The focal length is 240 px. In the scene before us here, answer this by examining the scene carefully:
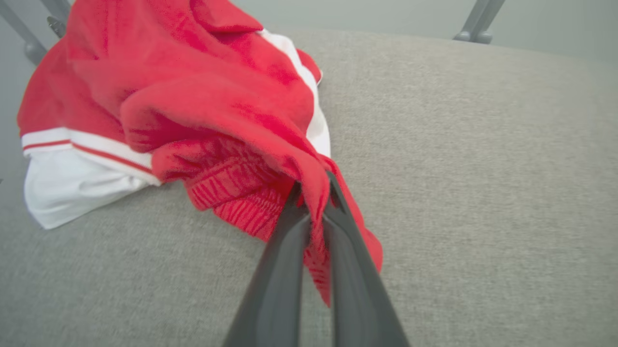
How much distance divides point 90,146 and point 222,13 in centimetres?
12.6

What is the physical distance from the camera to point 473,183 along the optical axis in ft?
0.541

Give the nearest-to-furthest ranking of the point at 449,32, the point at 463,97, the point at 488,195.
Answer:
the point at 488,195
the point at 463,97
the point at 449,32

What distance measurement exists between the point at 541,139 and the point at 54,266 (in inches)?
14.31

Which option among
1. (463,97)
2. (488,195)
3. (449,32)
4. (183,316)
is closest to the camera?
(183,316)

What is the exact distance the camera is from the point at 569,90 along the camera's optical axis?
229 mm

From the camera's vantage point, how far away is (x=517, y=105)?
0.693ft

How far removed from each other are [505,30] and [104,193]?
2.520 ft

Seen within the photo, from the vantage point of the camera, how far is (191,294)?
0.420ft

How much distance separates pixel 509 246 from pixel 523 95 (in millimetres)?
163

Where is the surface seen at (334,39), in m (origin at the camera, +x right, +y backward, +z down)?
(0.029, -0.262, -0.142)

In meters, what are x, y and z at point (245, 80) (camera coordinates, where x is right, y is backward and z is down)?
(-0.039, -0.143, -0.053)

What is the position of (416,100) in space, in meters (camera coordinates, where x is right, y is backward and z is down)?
(0.097, -0.209, -0.059)

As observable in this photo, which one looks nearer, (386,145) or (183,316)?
(183,316)

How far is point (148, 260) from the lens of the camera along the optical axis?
137mm

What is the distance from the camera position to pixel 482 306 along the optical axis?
0.417ft

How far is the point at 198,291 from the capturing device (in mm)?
129

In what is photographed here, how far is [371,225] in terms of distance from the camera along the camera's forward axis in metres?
0.148

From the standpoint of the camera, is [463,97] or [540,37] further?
[540,37]

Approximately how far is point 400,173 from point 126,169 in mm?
182

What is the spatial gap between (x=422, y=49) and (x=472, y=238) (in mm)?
209

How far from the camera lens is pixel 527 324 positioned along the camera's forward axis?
12.3 cm

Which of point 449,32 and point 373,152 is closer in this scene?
point 373,152
